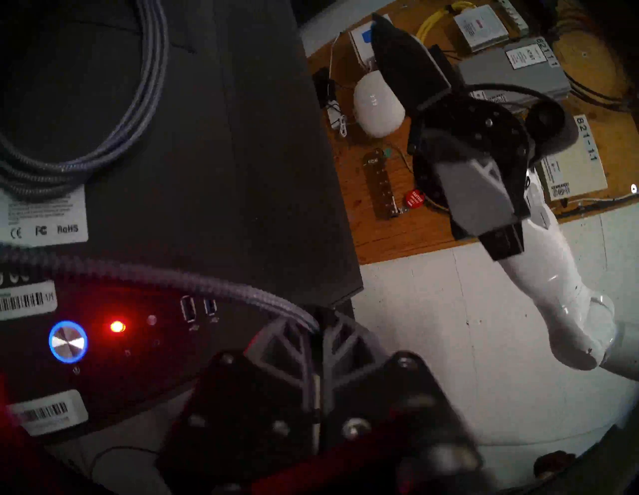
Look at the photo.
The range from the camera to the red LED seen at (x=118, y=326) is 3.9 inches.
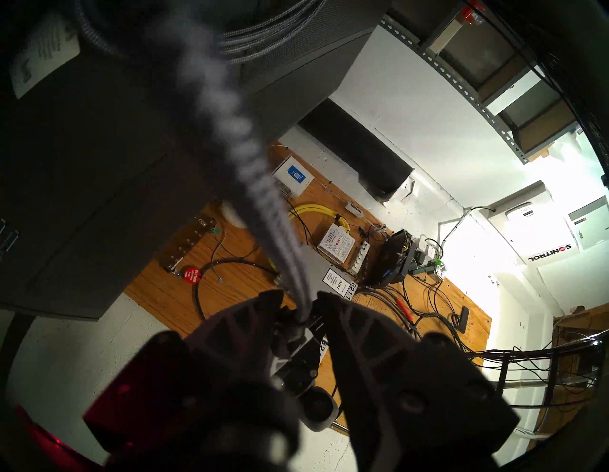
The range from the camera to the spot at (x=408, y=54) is 45.9 inches.
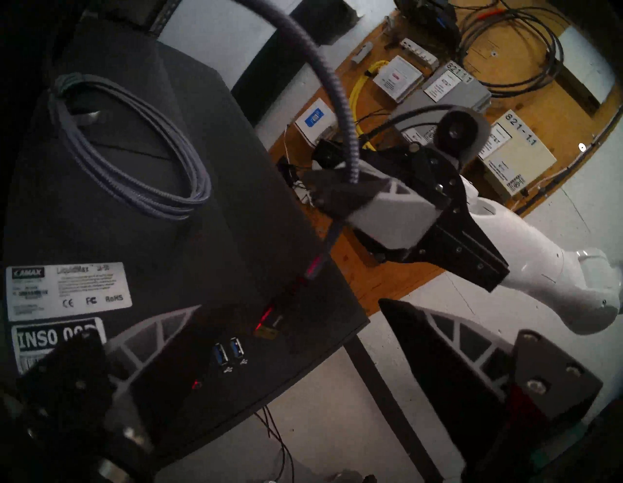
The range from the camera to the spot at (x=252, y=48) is 55.1 inches.
